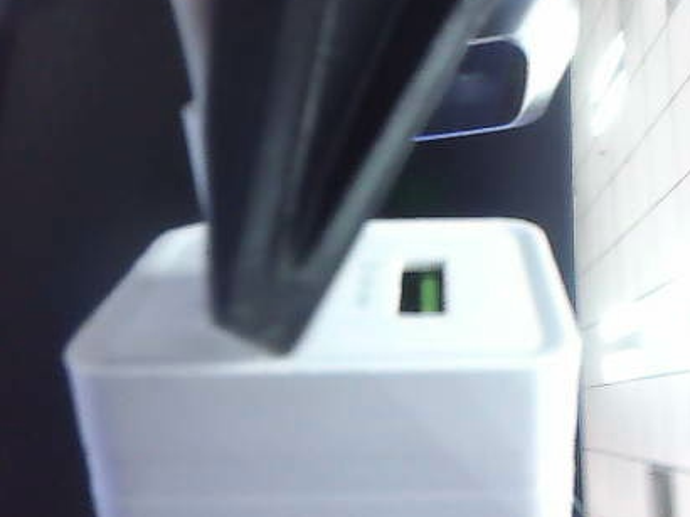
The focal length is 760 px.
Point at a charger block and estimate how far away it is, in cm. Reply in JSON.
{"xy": [329, 458], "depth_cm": 7.3}
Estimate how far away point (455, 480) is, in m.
0.07
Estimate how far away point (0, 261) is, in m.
0.47
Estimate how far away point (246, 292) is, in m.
0.07
